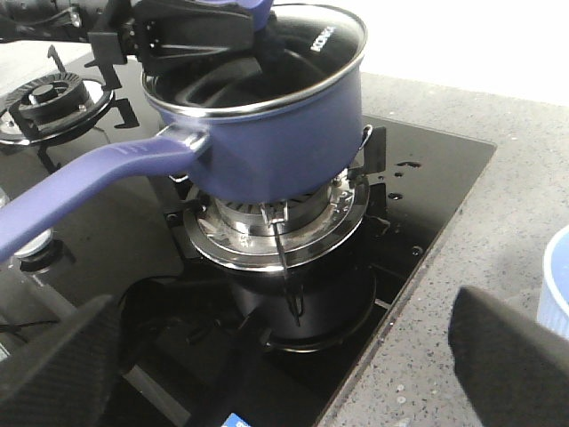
The actual distance between the pot at (266, 133) and the stove burner at (276, 222) is close to nine centimetres.
The 3D distance between the surface at (398, 111) and the surface at (2, 284) comes to forty-five centimetres.
Of the stove burner at (276, 222) and the pot at (266, 133), the shallower in depth is the pot.
The distance from the camera to the surface at (317, 338) is thirty-one centimetres.
The estimated distance from the surface at (32, 106) to the surface at (99, 83) is eleven centimetres.
